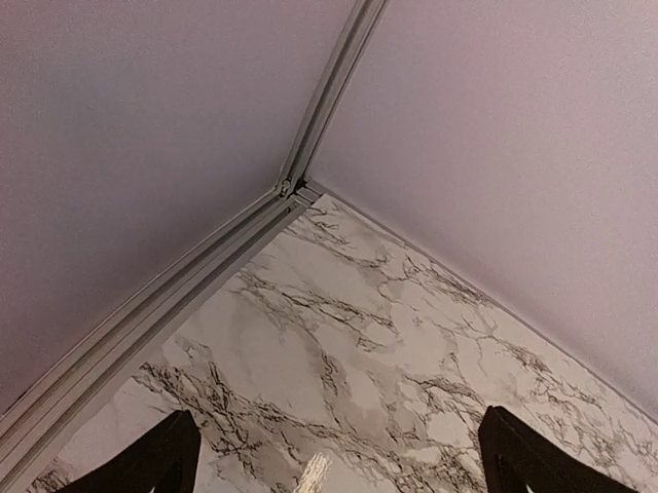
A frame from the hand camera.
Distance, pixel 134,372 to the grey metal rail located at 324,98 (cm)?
roughly 40.8 cm

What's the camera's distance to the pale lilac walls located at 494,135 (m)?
About 0.407 m from the camera.

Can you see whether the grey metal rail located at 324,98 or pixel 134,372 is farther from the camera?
the grey metal rail located at 324,98

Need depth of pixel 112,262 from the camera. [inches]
Roughly 9.7 in from the viewpoint.

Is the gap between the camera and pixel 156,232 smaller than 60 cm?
yep

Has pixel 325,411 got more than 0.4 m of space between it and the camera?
nope

